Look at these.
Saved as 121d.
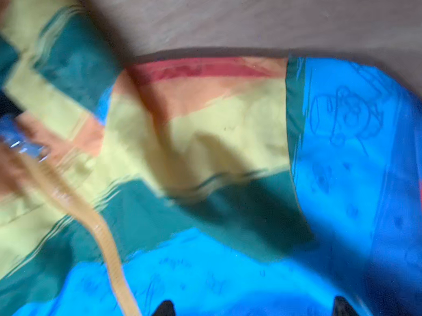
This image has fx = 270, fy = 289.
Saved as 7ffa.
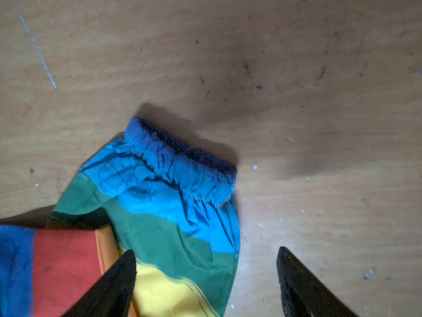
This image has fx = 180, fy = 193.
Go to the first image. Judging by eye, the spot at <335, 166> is 0.16 meters from the camera.
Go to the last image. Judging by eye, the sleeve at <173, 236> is 0.13 meters from the camera.
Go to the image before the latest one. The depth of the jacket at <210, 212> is 0.18 meters.
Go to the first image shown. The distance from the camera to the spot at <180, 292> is 0.22 meters.
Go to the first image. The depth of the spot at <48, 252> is 0.24 meters.
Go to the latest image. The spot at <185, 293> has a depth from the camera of 0.14 meters.
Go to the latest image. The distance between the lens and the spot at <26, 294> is 0.13 meters.
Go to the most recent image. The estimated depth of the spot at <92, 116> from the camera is 0.13 meters.
